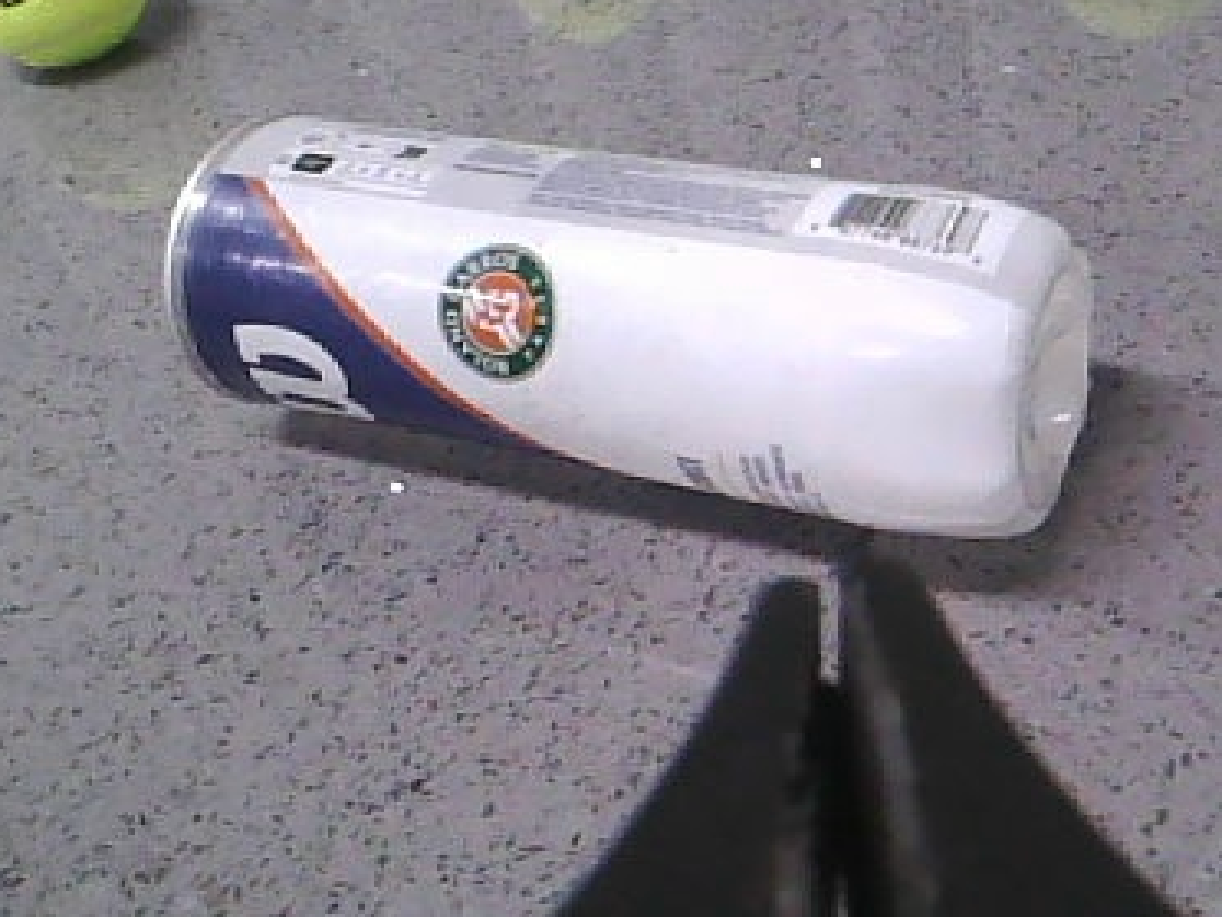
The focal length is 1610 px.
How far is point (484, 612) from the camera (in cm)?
36.1
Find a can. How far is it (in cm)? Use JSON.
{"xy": [862, 353], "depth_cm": 31.2}
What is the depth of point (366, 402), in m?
0.365
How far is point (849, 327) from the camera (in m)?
0.314
